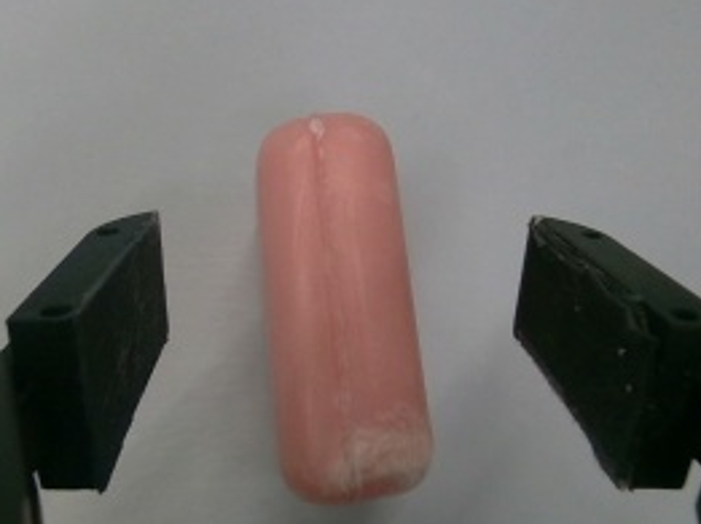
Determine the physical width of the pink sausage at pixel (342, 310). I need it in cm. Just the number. 2.8
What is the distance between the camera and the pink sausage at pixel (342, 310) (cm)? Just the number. 11.0
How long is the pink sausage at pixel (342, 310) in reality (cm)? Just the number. 7.6
